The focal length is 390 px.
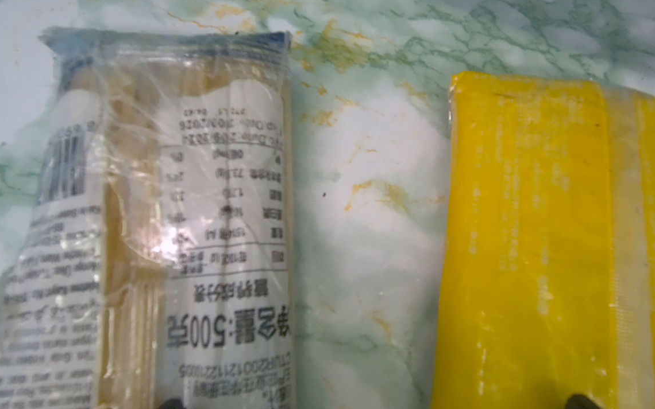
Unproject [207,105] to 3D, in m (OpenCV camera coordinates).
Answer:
(-0.033, -0.027, 0.115)

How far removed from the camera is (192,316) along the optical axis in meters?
0.101

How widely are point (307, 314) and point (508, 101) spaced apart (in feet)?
0.301

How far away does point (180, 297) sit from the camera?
0.101 m

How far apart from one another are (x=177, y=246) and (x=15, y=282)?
42 mm

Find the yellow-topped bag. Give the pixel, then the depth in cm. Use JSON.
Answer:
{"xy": [538, 252], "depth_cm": 10.1}

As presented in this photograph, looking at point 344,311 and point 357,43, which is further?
point 357,43

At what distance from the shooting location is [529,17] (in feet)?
0.491

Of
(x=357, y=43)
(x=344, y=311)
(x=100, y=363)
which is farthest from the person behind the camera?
(x=357, y=43)

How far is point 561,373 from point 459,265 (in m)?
0.036

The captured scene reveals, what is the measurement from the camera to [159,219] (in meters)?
0.106

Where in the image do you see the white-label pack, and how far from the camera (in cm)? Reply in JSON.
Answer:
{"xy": [174, 282], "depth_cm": 10.2}

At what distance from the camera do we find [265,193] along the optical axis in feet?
0.376

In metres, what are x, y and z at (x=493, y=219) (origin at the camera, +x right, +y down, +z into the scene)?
(0.048, 0.004, 0.106)

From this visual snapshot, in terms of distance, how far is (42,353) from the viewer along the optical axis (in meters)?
0.100

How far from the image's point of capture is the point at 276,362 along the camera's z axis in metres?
0.107

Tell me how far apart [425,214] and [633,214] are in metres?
0.062

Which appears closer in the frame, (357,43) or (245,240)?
(245,240)

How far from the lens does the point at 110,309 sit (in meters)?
0.100
